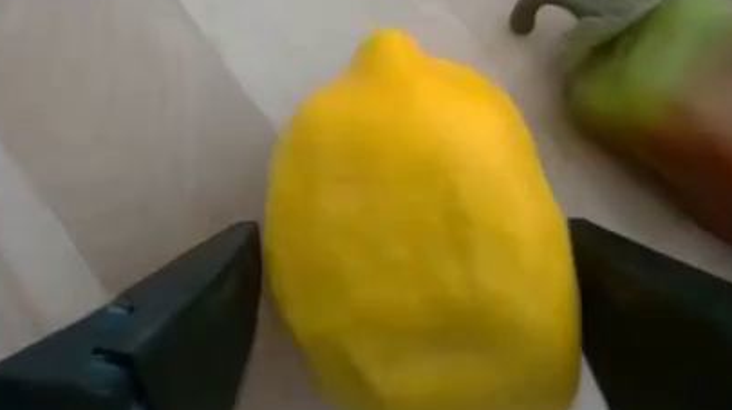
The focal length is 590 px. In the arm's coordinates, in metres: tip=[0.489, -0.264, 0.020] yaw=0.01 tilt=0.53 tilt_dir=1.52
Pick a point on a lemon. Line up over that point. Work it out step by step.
Lemon: pixel (420, 244)
Spot straight below the gripper: (407, 251)
Error right in the image ≈ -0.001 m
Error up in the image ≈ 0.001 m
Image right, in the arm's axes = (cos(yaw), sin(yaw)) = (cos(0.01), sin(0.01)) = (1.000, 0.010)
Image up, in the arm's axes = (-sin(yaw), cos(yaw)) = (-0.010, 1.000)
Move = error right × image right + error up × image up = -0.001 × (1.000, 0.010) + 0.001 × (-0.010, 1.000) = (-0.001, 0.001) m
Target = tip + move = (0.489, -0.264) + (-0.001, 0.001) = (0.488, -0.263) m
Distance to move = √((-0.001)² + 0.001²) = 0.001 m
Lined up before moving (within 0.02 m)? 0.001 < 0.02, so yes
